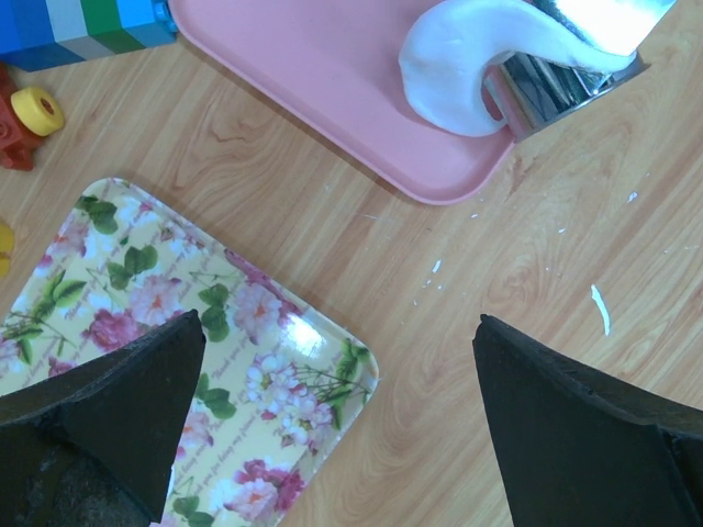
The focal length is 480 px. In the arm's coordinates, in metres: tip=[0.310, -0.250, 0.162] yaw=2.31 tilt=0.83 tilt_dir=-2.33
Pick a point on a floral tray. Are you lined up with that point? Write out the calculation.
Floral tray: at (131, 268)
Going straight down, the gripper lands at: (355, 279)
Offset right in the picture ≈ -0.143 m
Offset up in the picture ≈ 0.005 m
Picture right, in the arm's axes = (cos(yaw), sin(yaw)) = (cos(2.31), sin(2.31)) = (-0.674, 0.739)
Picture up, in the arm's axes = (-sin(yaw), cos(yaw)) = (-0.739, -0.674)
Move = offset right × picture right + offset up × picture up = -0.143 × (-0.674, 0.739) + 0.005 × (-0.739, -0.674) = (0.093, -0.109) m
Goal = tip + move = (0.310, -0.250) + (0.093, -0.109) = (0.403, -0.359) m
Distance to move = √(0.093² + (-0.109)²) = 0.143 m
Lined up (within 0.02 m)? 0.143 ≥ 0.02, so no
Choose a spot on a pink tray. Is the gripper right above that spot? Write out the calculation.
Pink tray: at (309, 48)
Going straight down, the gripper lands at: (355, 279)
Offset right in the picture ≈ -0.030 m
Offset up in the picture ≈ 0.139 m
Picture right, in the arm's axes = (cos(yaw), sin(yaw)) = (cos(2.31), sin(2.31)) = (-0.674, 0.739)
Picture up, in the arm's axes = (-sin(yaw), cos(yaw)) = (-0.739, -0.674)
Move = offset right × picture right + offset up × picture up = -0.030 × (-0.674, 0.739) + 0.139 × (-0.739, -0.674) = (-0.083, -0.116) m
Goal = tip + move = (0.310, -0.250) + (-0.083, -0.116) = (0.227, -0.366) m
Distance to move = √((-0.083)² + (-0.116)²) = 0.143 m
Lined up (within 0.02 m)? 0.143 ≥ 0.02, so no
